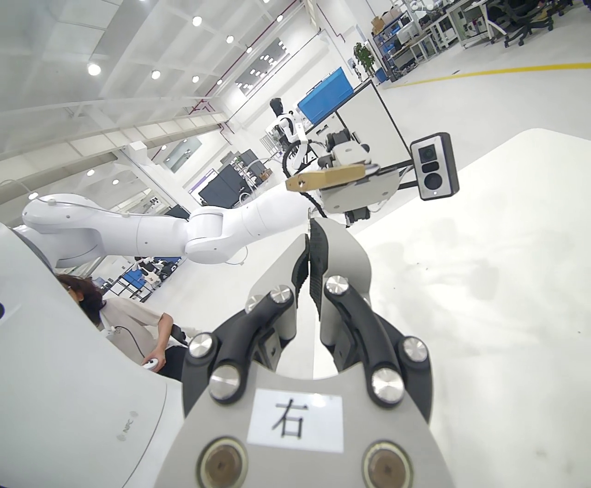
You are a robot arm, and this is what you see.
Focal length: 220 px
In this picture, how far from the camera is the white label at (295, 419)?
50mm or so.

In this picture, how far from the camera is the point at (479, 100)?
2149mm or so.

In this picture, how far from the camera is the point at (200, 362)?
66mm or so.

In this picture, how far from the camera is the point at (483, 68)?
2587mm or so.

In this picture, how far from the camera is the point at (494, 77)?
2237mm or so.

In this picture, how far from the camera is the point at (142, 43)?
3231mm or so.

